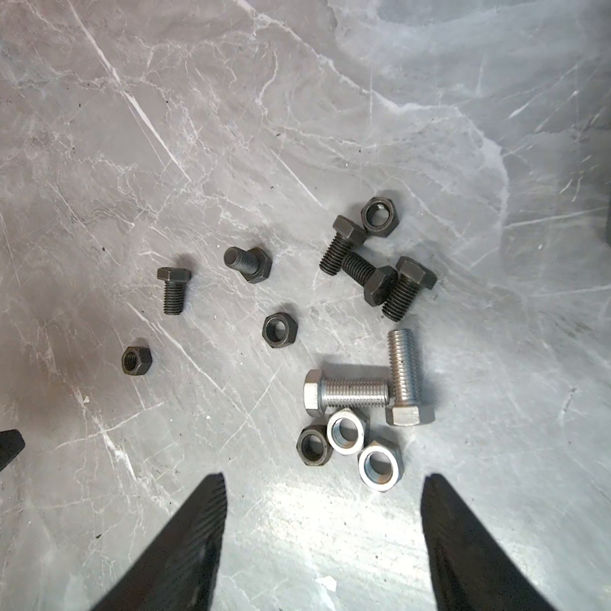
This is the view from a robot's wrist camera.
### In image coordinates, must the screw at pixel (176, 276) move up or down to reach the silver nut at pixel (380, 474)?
Down.

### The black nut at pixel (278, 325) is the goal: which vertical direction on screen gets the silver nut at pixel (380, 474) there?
Up.

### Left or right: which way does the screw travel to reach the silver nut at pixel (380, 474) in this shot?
Right.

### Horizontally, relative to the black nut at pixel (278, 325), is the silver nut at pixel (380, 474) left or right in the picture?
Right.

